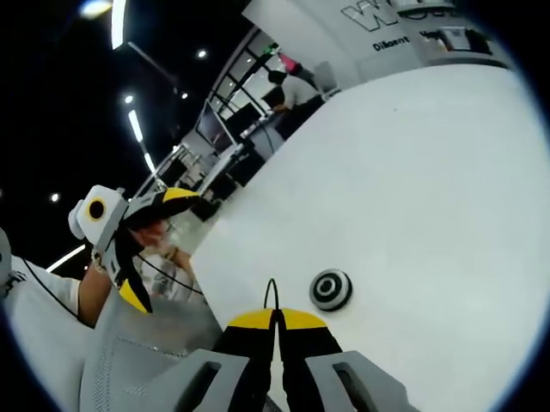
Is the point at (324, 279) nearer than 3 inches to the camera or not? Yes or no? No.
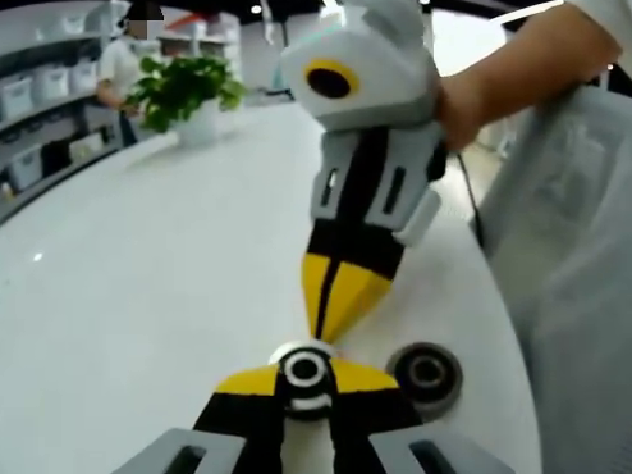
Is the point at (174, 174) nearer than 10 inches to the camera or not? Yes or no? No.
